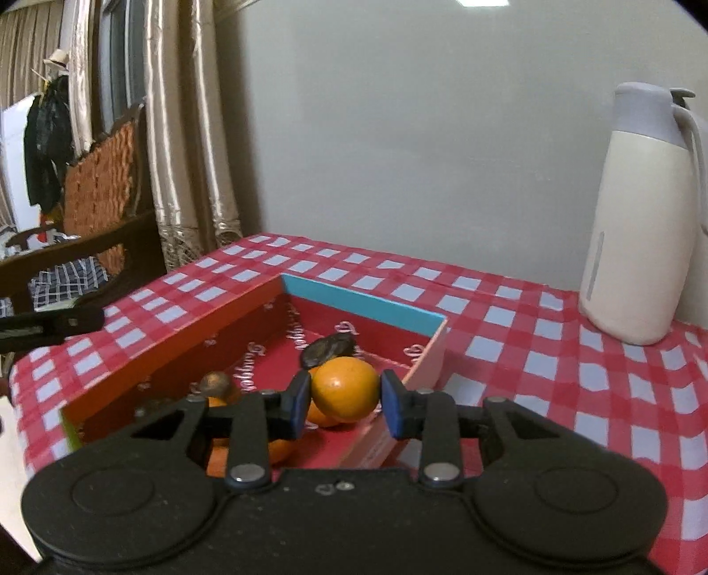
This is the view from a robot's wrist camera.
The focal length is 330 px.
When the point at column 320, row 551 and the red box near column 176, row 336 are compared by camera distance, the farther is the red box near column 176, row 336.
Measured in 3D, the distance from the checked table near column 509, row 305 to the point at column 428, row 375 is one hundred ninety millimetres.
The distance between the camera and the checked table near column 509, row 305 comes out to three hundred forty-three millimetres.
